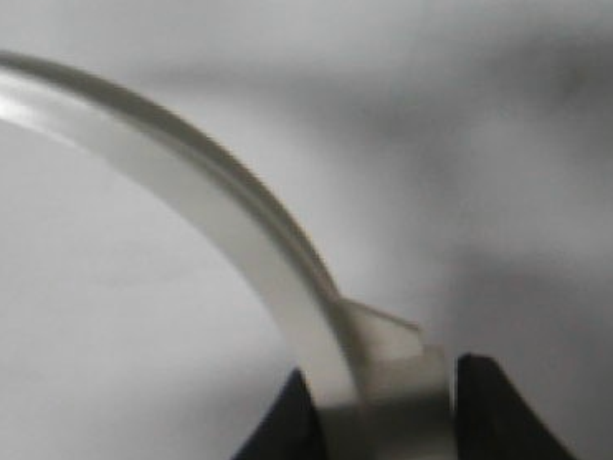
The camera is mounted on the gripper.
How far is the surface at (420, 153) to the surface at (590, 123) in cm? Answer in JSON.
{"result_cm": 3.7}
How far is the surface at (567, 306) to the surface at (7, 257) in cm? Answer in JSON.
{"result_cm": 12.3}
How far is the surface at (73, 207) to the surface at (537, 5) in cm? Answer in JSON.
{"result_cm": 11.0}
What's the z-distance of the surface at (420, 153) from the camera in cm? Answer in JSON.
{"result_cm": 17.5}
